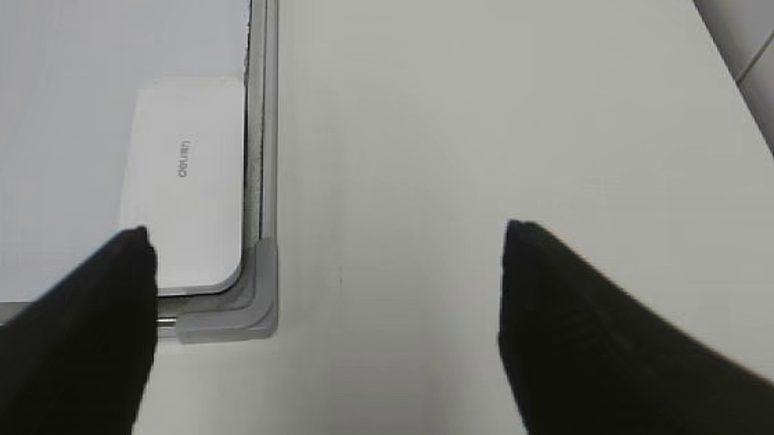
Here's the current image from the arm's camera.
Input: how far to the eraser from the fingertips
Report lengths in cm. Answer in JSON.
Output: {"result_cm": 25}
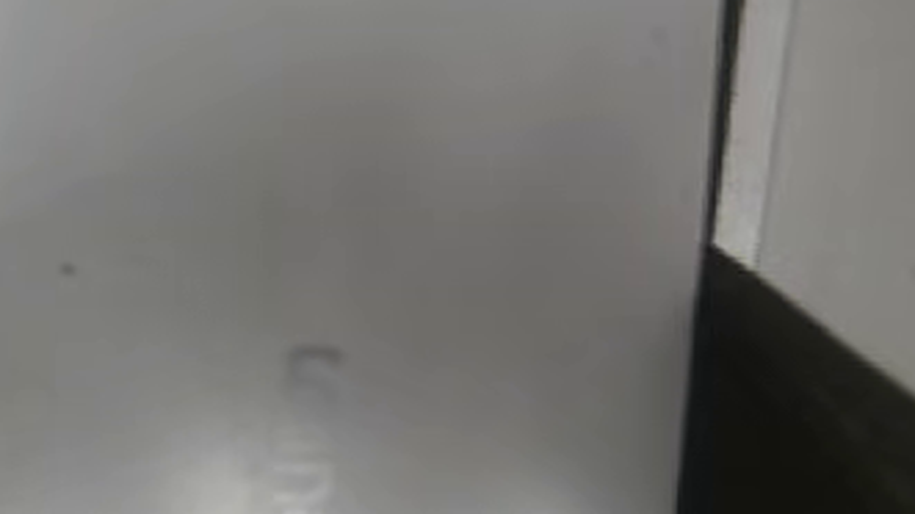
Input: how far to the eraser from the fingertips
Report lengths in cm. Answer in JSON.
Output: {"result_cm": 2}
